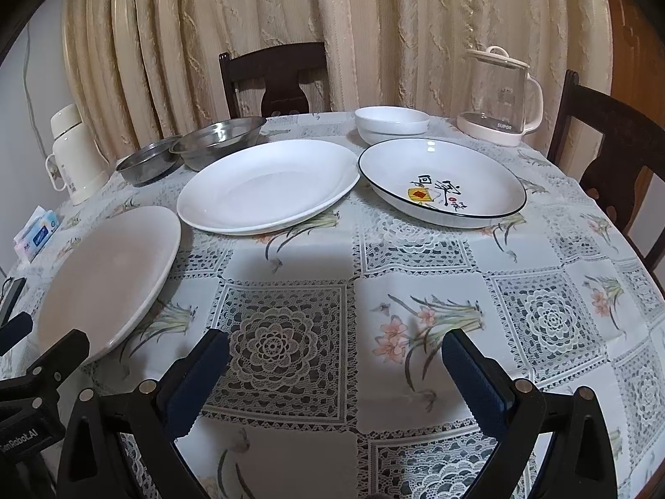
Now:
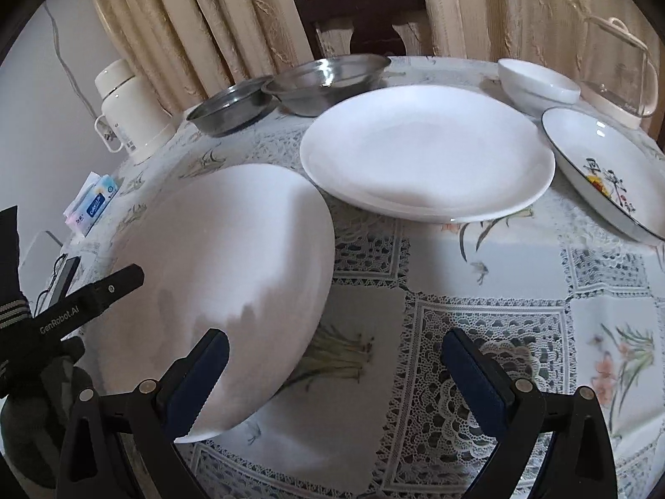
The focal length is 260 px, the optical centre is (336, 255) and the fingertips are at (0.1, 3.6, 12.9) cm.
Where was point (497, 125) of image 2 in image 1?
[331, 164]
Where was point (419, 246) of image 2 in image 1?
[238, 253]
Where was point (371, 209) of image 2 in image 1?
[215, 231]
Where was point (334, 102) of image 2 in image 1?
[213, 161]
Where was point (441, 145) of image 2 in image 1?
[282, 186]
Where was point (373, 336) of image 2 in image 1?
[197, 306]
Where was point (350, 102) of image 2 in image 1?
[223, 161]
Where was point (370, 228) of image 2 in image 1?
[211, 244]
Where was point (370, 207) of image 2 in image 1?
[214, 231]
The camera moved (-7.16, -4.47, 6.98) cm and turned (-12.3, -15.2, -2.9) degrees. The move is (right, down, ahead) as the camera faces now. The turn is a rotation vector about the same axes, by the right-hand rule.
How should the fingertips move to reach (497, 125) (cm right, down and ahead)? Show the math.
In image 1: (331, 164)
Lens distortion: too large to triangulate
Depth ≈ 17.9 cm
Right of the camera ≈ 14.5 cm
Down from the camera ≈ -11.7 cm
From the fingertips = (right, down, depth) - fingertips = (14.5, -11.7, 17.9) - (0.1, 3.6, 12.9) = (14.4, -15.3, 5.0) cm
Is that point where the fingertips would close? no
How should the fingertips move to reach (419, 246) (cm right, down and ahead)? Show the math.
In image 1: (238, 253)
Lens distortion: too large to triangulate
Depth ≈ 14.4 cm
Right of the camera = (x - centre x) × depth / focal length = (419 - 336) × 14.4 / 260 = 4.6 cm
Down from the camera = (y - centre y) × depth / focal length = (246 - 255) × 14.4 / 260 = -0.5 cm
From the fingertips = (right, down, depth) - fingertips = (4.6, -0.5, 14.4) - (0.1, 3.6, 12.9) = (4.5, -4.1, 1.5) cm
Is that point where the fingertips would close? no
